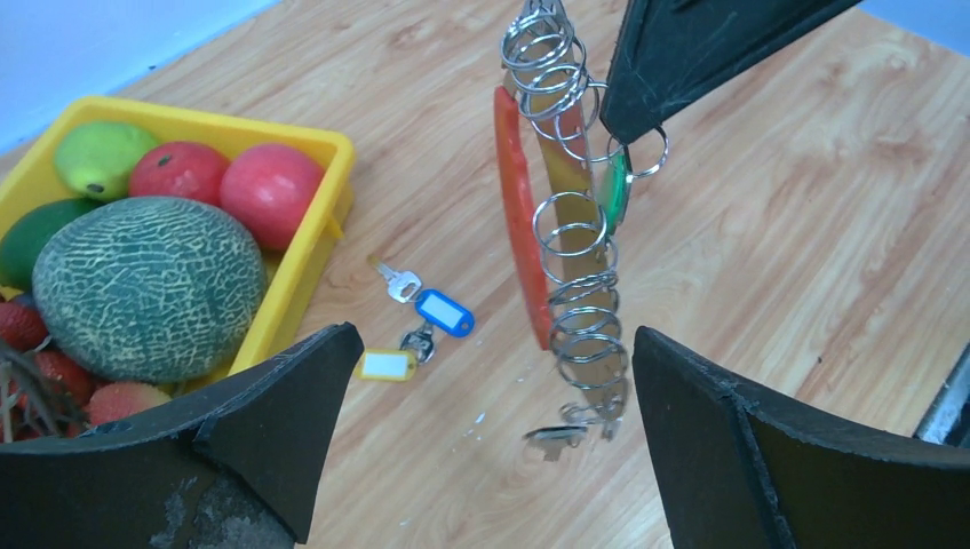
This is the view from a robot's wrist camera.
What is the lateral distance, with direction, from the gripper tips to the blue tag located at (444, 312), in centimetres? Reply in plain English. Measured sideways from the fingers, the position of the blue tag located at (444, 312) is 3.6cm to the left.
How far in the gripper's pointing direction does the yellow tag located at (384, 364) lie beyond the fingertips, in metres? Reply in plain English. The fingertips would draw level with the yellow tag located at (384, 364) after a forward move of 0.093m.
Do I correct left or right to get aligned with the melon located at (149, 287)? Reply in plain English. In the photo, the melon located at (149, 287) is found to the left of the gripper.
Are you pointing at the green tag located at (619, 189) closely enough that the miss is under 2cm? No.
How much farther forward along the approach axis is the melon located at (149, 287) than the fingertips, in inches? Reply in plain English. The approach depth from the fingertips to the melon located at (149, 287) is about 3.2in.
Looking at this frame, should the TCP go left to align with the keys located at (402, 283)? Yes.
